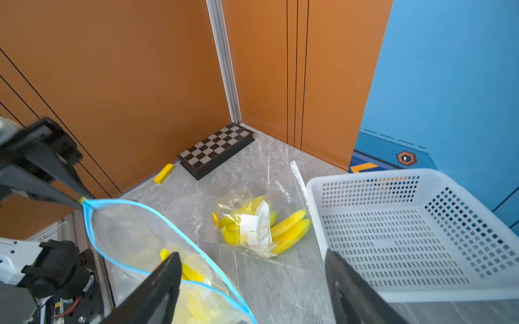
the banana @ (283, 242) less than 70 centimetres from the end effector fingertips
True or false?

true

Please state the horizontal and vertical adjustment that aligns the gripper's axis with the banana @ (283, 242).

right: 7.2 centimetres and down: 28.9 centimetres

